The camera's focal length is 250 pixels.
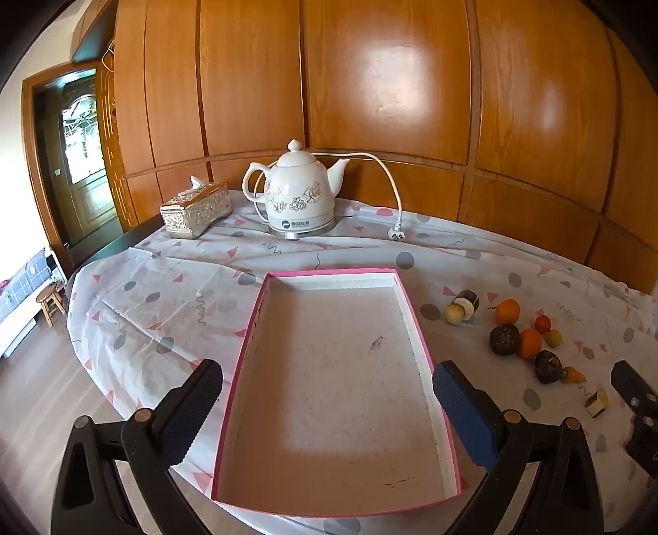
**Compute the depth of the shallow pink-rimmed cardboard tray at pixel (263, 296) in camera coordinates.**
Around 333 mm.

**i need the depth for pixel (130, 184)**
Around 959 mm.

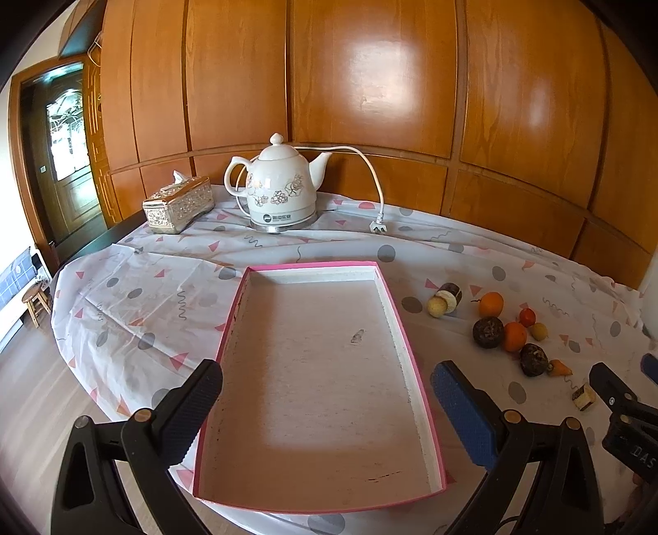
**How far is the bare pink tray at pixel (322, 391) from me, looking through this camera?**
Around 229 mm.

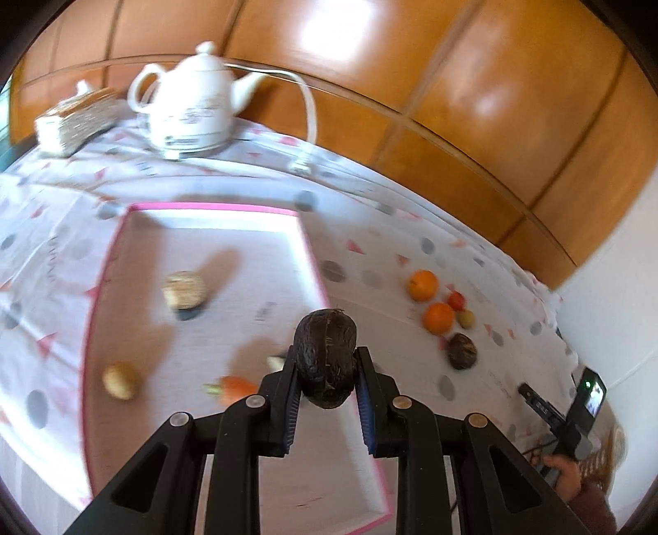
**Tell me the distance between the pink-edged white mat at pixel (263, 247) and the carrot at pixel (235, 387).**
Around 154 mm.

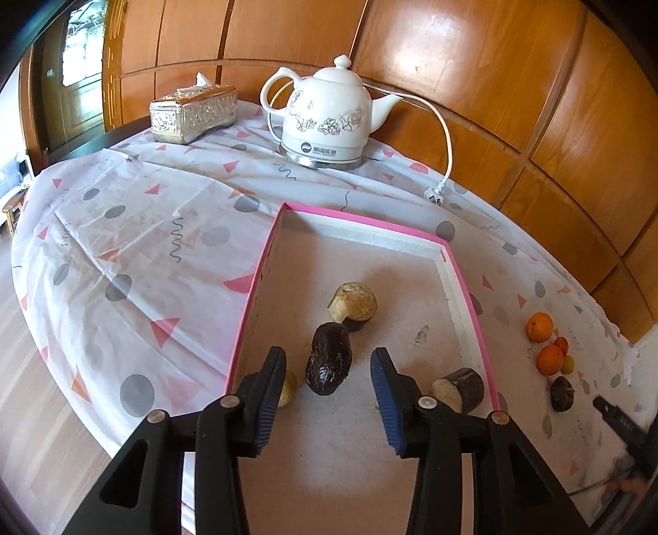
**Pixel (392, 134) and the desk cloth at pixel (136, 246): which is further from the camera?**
Pixel (392, 134).

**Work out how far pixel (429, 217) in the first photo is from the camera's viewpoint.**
Around 513 mm.

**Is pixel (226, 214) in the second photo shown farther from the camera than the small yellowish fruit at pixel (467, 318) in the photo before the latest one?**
Yep.

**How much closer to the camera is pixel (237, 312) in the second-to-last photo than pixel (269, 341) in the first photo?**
88 mm.

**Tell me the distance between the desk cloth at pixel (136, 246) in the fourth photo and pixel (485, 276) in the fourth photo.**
Around 427 mm.

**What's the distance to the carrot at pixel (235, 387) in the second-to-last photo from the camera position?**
Around 147 mm.

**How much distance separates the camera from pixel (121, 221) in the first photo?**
Around 1954 mm.

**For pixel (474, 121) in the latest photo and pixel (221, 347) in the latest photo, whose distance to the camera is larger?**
Pixel (474, 121) in the latest photo.

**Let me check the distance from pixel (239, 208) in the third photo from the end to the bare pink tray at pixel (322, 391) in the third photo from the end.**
Around 524 mm.

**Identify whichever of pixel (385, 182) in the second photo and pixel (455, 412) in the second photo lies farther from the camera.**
Pixel (385, 182) in the second photo.

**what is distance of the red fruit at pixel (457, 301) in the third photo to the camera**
Around 329 mm.

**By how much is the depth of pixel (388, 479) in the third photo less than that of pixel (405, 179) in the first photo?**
353 mm.

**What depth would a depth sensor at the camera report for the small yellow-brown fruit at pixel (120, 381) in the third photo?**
Around 112 mm.

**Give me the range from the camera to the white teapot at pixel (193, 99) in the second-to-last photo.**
Around 252 mm.

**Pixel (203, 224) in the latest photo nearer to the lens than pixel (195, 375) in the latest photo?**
Nope.

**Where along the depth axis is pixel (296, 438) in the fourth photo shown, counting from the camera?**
Around 136 mm.

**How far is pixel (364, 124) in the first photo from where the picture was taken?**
Around 472 mm.

